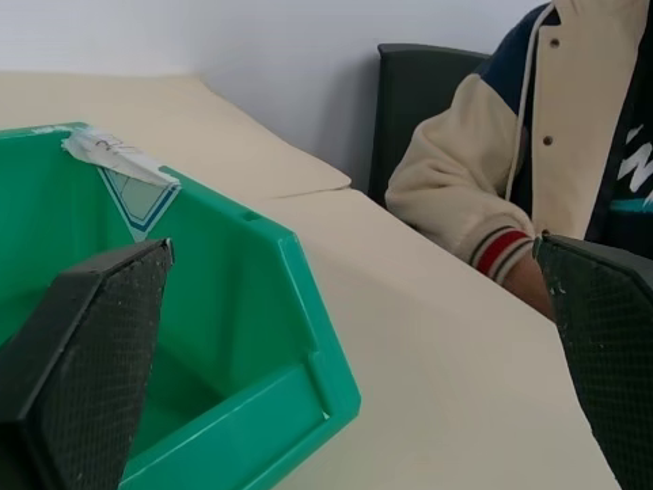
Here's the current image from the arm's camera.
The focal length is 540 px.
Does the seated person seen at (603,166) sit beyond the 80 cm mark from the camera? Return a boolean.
False
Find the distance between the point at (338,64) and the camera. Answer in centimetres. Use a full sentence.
As far as I can tell, the point at (338,64) is 87.3 cm from the camera.
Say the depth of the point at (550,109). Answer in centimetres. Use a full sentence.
From where the picture was taken, the point at (550,109) is about 54.7 cm away.
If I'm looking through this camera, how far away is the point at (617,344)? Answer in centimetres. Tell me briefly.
The point at (617,344) sits 7.5 cm from the camera.
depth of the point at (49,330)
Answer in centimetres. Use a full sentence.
The camera sees the point at (49,330) at a depth of 6.4 cm.
